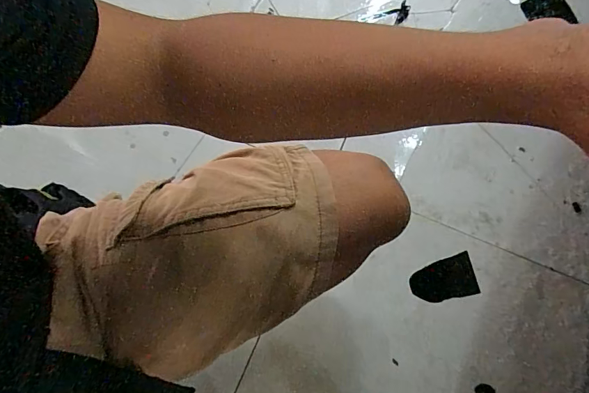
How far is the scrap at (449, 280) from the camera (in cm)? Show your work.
Edges: (411, 293), (474, 271)
Physical span ≈ 10.9 cm
Span in pixels = √((474 - 411)² + (293 - 271)²) = 67 px
Focal length ≈ 390 px
Depth = focal length × physical span / span in pixels = 390 × 10.9 / 67 = 63.4 cm
